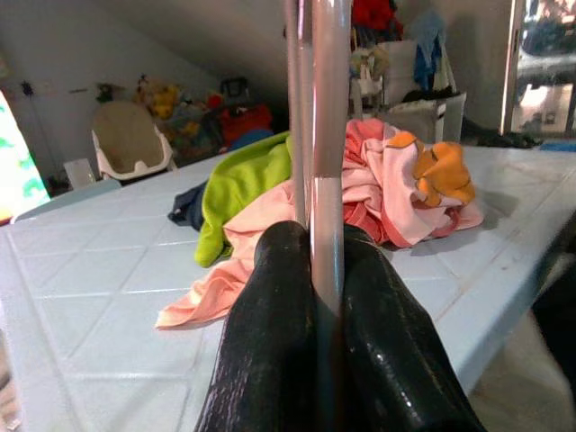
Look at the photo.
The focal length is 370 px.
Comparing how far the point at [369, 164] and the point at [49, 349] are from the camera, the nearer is the point at [49, 349].
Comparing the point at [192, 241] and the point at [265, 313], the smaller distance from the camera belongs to the point at [265, 313].
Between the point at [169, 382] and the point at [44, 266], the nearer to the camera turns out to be the point at [169, 382].
